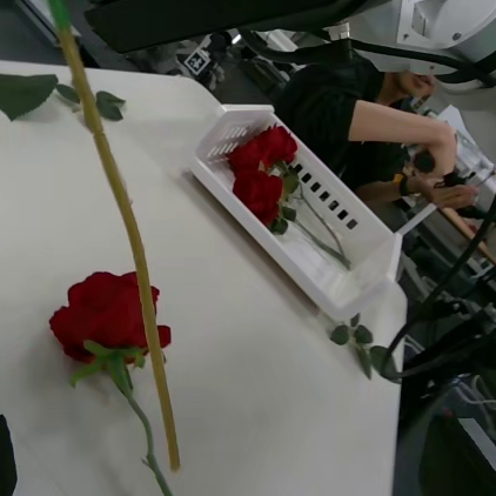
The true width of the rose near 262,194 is 7.3cm.
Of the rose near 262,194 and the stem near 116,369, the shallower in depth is the stem.
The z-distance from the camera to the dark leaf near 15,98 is 56.5cm.
